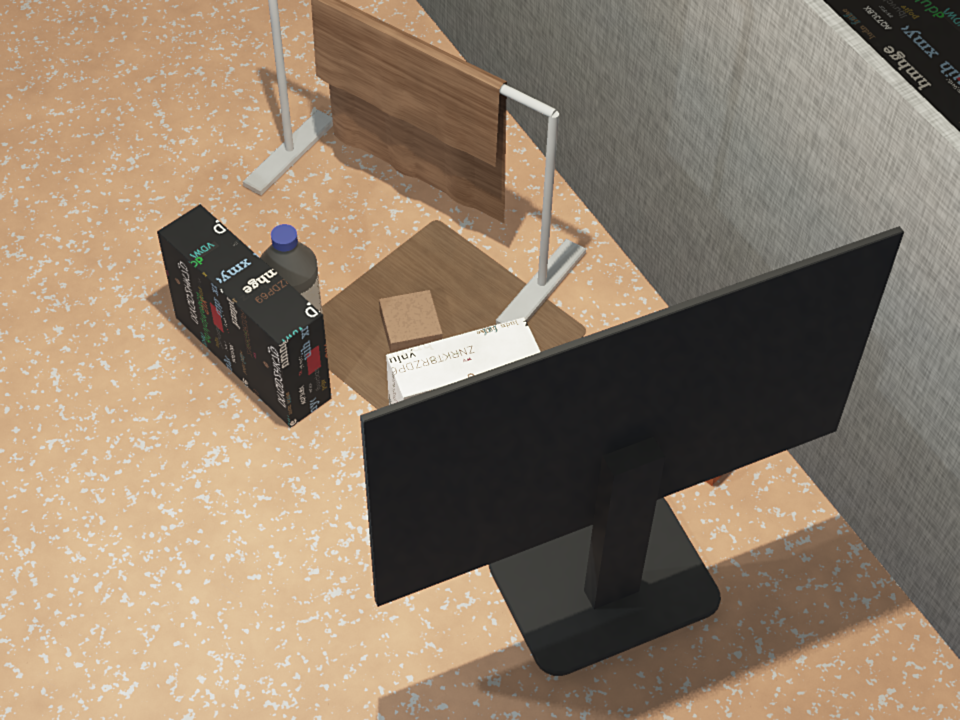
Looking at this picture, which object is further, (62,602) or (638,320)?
(62,602)

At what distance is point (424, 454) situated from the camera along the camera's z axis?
1433 millimetres

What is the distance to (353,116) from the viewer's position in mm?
2047

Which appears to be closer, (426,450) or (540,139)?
(426,450)

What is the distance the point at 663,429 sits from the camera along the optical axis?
158.2 centimetres

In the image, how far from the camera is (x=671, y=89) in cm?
233.7

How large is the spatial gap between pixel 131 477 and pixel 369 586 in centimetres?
31.1

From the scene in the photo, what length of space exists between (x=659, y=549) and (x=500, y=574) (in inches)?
7.08

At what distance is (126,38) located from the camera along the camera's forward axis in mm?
2304

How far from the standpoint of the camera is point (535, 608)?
177.1cm

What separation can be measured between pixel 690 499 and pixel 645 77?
2.545 ft

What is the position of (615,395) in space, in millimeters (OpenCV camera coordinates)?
(124, 32, 1493)

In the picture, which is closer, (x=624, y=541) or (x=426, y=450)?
(x=426, y=450)

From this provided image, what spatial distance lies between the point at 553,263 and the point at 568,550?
1.345 feet

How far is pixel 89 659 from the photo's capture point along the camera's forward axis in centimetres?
173.9

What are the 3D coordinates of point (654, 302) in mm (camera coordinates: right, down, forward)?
(217, -72, 2036)

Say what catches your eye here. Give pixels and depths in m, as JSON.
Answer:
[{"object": "monitor", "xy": [614, 453], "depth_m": 1.569}]

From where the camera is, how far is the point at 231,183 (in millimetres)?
2144
